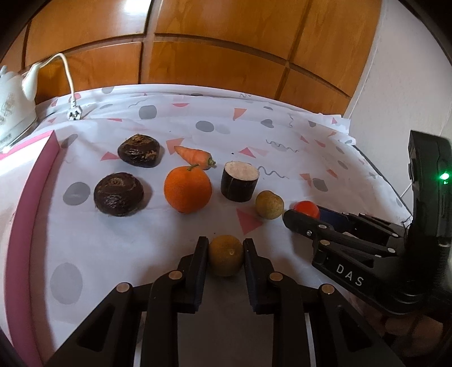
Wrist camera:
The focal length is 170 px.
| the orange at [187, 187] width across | 38 mm |
